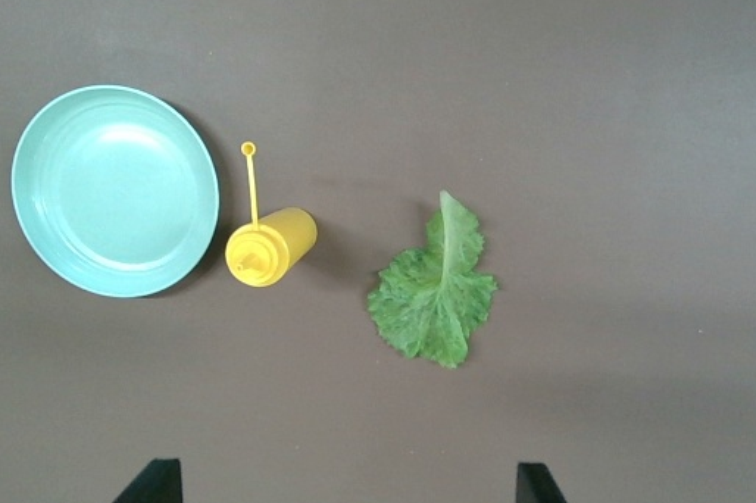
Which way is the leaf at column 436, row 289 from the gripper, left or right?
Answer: right
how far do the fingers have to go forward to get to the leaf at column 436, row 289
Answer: 38.2 centimeters
